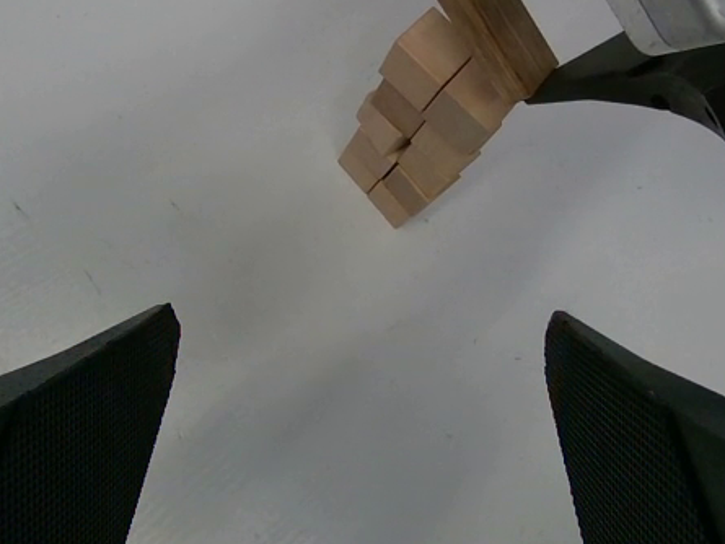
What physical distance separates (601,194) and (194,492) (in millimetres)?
352

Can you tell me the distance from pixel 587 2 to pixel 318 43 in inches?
9.47

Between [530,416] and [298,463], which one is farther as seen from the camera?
[530,416]

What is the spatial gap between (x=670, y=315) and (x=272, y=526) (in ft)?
1.055

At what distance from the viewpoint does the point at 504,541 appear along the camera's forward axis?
404 millimetres

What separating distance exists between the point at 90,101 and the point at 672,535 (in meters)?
0.400

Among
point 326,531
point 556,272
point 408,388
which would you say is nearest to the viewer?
point 326,531

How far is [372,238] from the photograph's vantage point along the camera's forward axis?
42.3 cm

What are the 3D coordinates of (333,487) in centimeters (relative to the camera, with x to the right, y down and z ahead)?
(-1.7, 12.8, 38.4)

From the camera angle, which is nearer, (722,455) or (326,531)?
(722,455)

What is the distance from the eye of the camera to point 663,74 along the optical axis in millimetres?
197

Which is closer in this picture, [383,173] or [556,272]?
[383,173]

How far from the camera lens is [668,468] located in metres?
0.083

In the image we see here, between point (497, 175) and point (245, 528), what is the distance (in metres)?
0.286

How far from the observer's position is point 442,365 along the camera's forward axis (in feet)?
1.370

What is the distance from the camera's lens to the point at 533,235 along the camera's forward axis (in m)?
0.457

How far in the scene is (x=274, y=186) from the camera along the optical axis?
0.413 meters

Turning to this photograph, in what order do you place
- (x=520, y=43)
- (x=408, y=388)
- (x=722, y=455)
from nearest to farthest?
(x=722, y=455)
(x=520, y=43)
(x=408, y=388)

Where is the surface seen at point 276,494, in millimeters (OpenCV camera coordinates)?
(-50, 128, 375)

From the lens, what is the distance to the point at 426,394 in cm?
41.1

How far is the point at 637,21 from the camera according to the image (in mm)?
125

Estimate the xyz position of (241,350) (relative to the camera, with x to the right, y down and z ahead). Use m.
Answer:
(-0.072, 0.047, 0.386)

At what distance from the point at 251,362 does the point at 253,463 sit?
0.190ft
